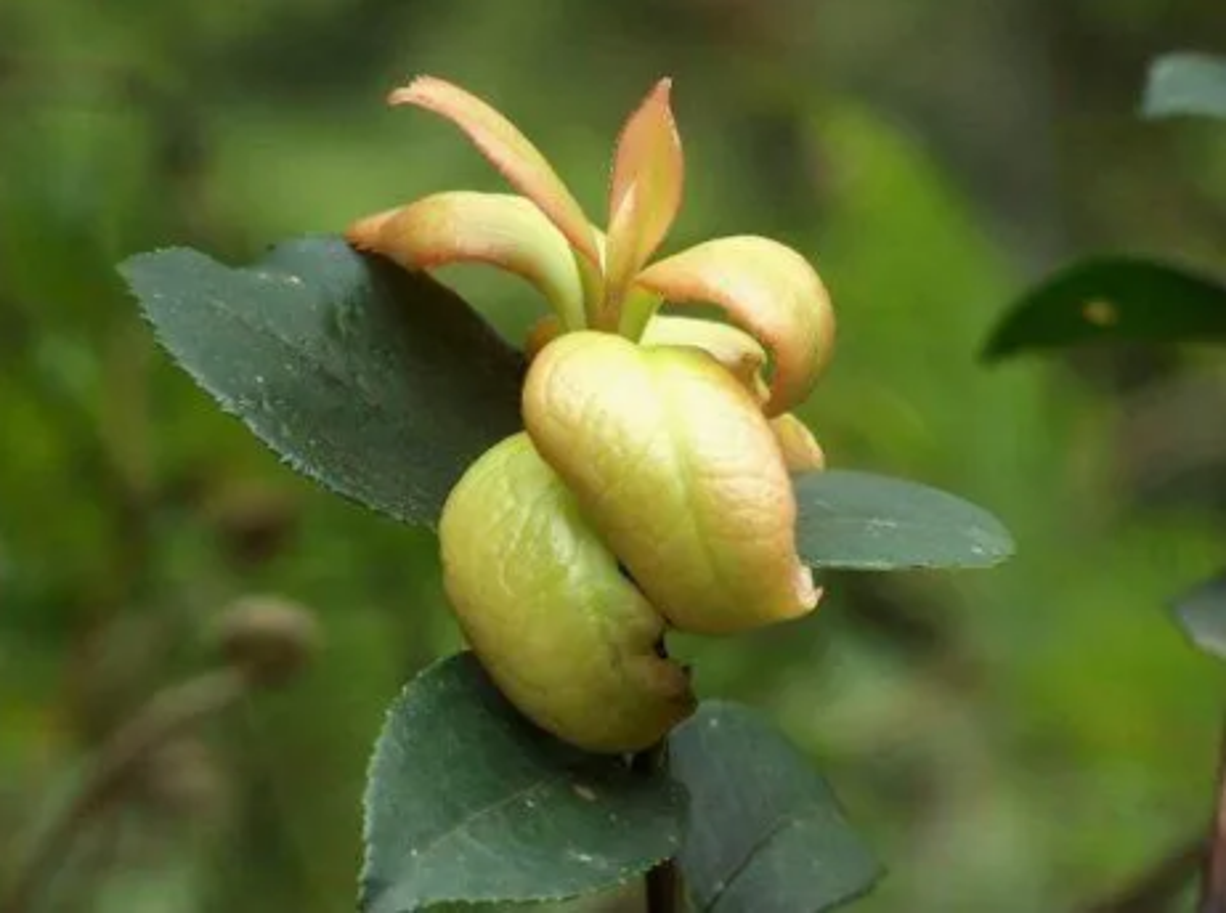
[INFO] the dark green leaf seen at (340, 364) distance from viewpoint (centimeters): 41.3
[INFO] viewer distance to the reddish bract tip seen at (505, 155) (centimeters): 39.9
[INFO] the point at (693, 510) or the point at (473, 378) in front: point at (693, 510)
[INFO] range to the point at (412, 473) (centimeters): 40.8
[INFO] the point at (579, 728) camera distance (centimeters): 38.3
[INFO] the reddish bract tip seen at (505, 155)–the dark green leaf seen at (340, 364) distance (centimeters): 3.5
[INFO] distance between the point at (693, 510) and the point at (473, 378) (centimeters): 6.4
